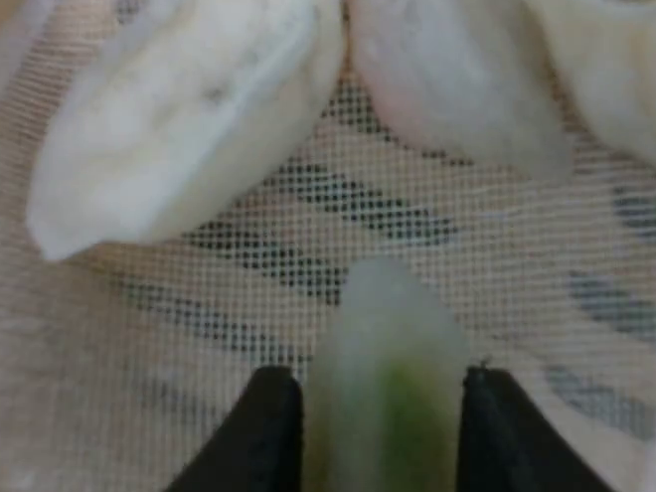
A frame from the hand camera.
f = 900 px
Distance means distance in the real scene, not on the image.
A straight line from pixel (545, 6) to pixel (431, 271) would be 4 cm long.
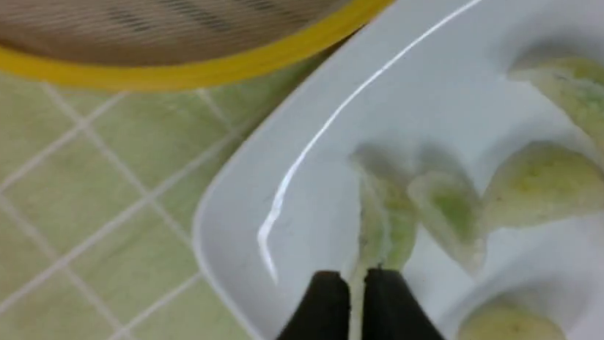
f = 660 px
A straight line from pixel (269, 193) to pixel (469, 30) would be 10 cm long.
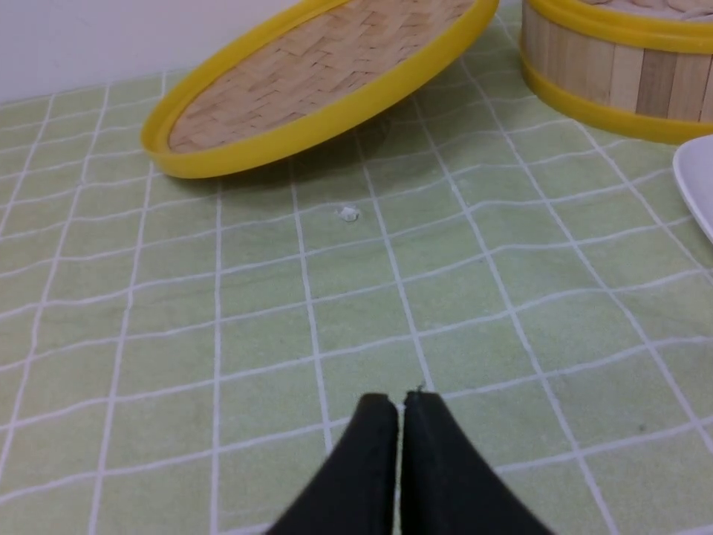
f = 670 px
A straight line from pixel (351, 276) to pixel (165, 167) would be 15 cm long.
